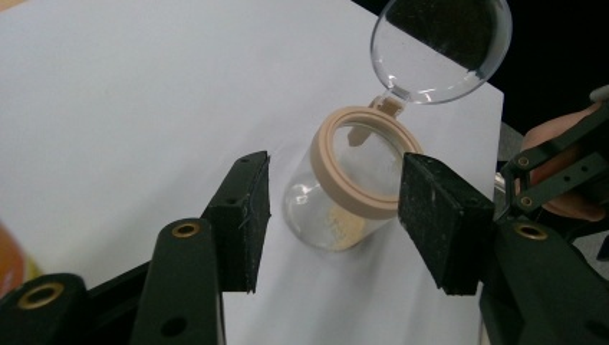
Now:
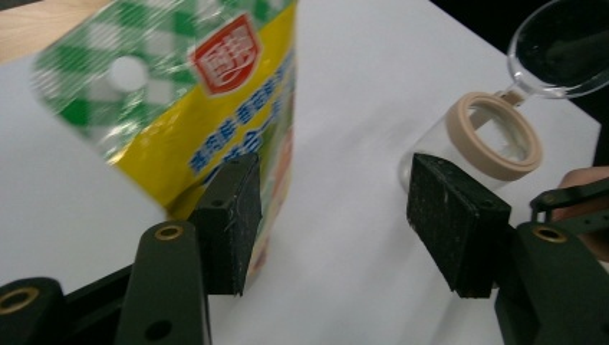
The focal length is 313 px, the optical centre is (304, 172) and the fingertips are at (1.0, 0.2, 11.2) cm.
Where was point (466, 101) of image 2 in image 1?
[332, 121]
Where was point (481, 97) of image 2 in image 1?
[355, 112]
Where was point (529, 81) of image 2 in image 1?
[403, 84]
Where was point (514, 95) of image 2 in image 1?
[392, 103]
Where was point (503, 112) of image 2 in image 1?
[382, 126]
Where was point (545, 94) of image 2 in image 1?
[420, 99]
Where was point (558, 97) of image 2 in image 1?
[434, 101]
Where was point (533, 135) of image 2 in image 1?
[415, 147]
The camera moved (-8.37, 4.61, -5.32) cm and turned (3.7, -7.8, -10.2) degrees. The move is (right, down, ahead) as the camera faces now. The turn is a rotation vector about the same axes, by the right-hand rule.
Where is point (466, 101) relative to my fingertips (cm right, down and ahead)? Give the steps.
In image 1: (332, 121)
Lens distortion: small
Without the rotation = (332, 121) rotated by (-3.7, 7.8, 10.2) degrees = (382, 150)
Disparity in x = 382 − 466 = -84 px
Pixels from centre = 382 − 304 = 78 px
Depth = (focal length × move right − pixels from centre × move ahead) ÷ disparity = (313 × (-8.37) − 78 × (-5.32)) ÷ (-84) = (-2619.81 − (-414.96)) ÷ (-84) = -2204.85 ÷ (-84) = 26.2 cm
Right of the camera = (x − centre x) × depth ÷ focal length = (466 − 304) × 26.2 ÷ 313 = 13.6 cm
Down from the camera = (y − centre y) × depth ÷ focal length = (101 − 172) × 26.2 ÷ 313 = -5.9 cm
Offset = (right, down, depth) − fingertips = (13.6, -5.9, 26.2) − (1.0, 0.2, 11.2) = (12.6, -6.1, 15.0) cm
Between the fingers? no
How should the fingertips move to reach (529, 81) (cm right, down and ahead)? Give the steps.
In image 1: (403, 84)
Lens distortion: small
Without the rotation = (403, 84) rotated by (-3.7, 7.8, 10.2) degrees = (463, 124)
Disparity in x = 463 − 529 = -66 px
Pixels from centre = 463 − 304 = 159 px
Depth = (focal length × move right − pixels from centre × move ahead) ÷ disparity = (313 × (-8.37) − 159 × (-5.32)) ÷ (-66) = (-2619.81 − (-845.88)) ÷ (-66) = -1773.93 ÷ (-66) = 26.9 cm
Right of the camera ≈ 19.6 cm
Down from the camera ≈ -7.9 cm
Offset = (right, down, depth) − fingertips = (19.6, -7.9, 26.9) − (1.0, 0.2, 11.2) = (18.6, -8.1, 15.7) cm
Between the fingers? no
